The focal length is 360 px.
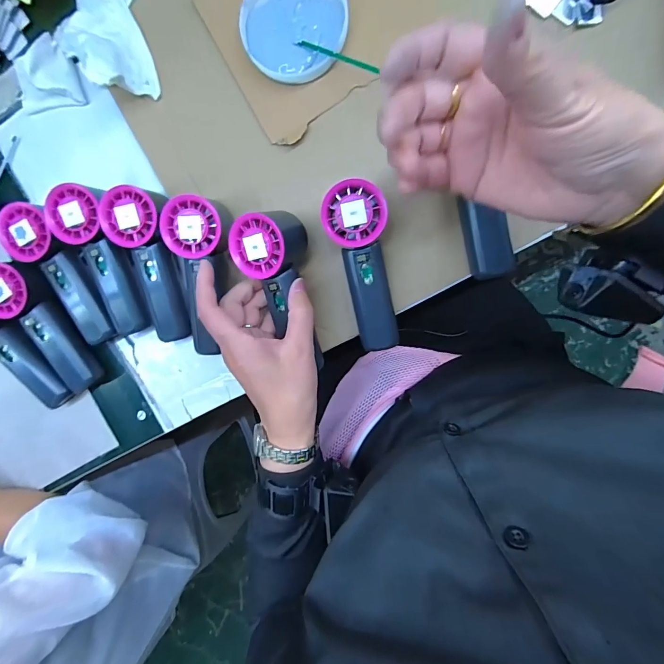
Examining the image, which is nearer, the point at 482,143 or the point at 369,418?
the point at 482,143

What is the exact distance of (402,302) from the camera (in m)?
0.38

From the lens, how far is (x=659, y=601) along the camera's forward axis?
147mm

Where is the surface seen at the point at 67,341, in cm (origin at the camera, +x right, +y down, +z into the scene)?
(-28.6, 1.0, 38.3)

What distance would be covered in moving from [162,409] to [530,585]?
375mm

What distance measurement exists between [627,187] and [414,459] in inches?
7.67

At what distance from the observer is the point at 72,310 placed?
0.37 m

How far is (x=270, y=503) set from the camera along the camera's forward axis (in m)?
0.33

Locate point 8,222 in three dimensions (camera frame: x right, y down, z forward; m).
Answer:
(-0.324, -0.110, 0.346)

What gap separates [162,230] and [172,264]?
49 millimetres

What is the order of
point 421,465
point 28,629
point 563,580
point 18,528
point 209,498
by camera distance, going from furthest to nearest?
point 209,498
point 18,528
point 28,629
point 421,465
point 563,580

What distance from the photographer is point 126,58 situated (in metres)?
0.35

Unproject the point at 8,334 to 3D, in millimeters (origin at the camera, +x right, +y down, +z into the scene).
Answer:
(-348, 2, 379)

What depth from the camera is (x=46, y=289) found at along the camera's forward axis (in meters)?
0.37

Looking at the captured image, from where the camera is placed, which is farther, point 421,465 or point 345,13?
point 345,13

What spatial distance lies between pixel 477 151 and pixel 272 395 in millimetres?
230

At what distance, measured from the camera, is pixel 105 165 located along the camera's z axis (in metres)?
0.39

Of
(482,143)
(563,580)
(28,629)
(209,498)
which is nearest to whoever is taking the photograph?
(563,580)

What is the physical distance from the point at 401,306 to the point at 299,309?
0.12 metres

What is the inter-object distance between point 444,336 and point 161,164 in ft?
1.22

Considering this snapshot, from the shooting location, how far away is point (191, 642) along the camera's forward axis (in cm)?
133.0

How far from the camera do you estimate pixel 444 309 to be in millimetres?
440

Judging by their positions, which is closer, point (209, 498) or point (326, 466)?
point (326, 466)
